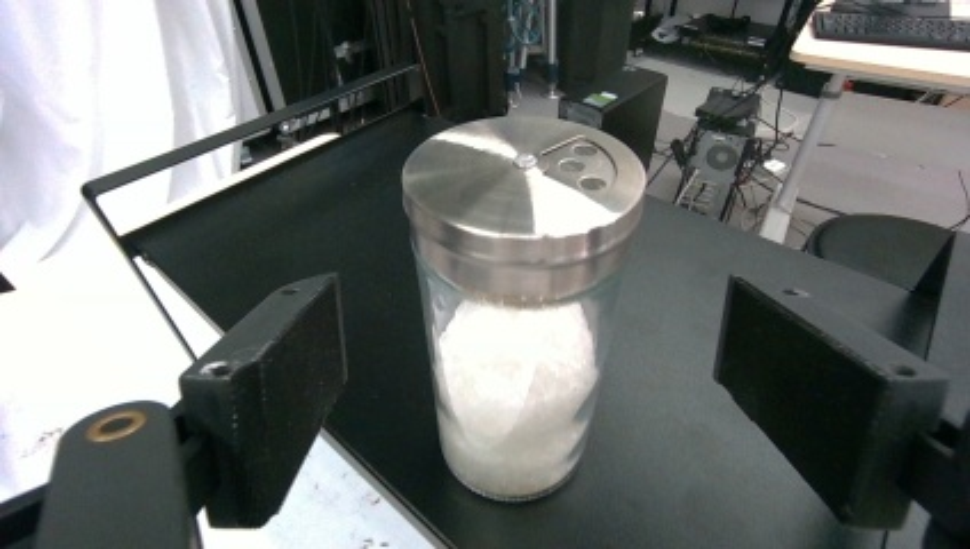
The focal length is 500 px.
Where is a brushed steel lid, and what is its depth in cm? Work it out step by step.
Location: (527, 186)
Edges: (406, 209), (641, 209)
Apparent size = 641 - 406 = 235 px
True size ≈ 4.5 cm
Depth = focal length × true size / apparent size = 500 × 4.5 / 235 = 9.6 cm
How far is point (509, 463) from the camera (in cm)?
13.4
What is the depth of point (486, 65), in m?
2.008
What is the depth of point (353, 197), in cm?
28.0
